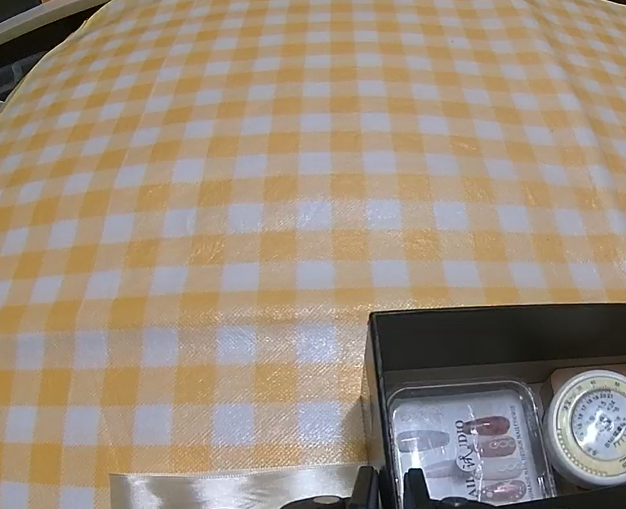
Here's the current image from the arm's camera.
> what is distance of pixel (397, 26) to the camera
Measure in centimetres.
39.0 cm, roughly.
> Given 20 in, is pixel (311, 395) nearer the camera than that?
Yes.
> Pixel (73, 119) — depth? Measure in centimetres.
33.9 cm, roughly.
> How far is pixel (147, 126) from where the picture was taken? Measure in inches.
Around 12.7 in.
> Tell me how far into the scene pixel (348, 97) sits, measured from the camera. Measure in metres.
I'd estimate 0.330 m.
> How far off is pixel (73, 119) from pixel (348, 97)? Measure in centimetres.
About 21.2 cm.
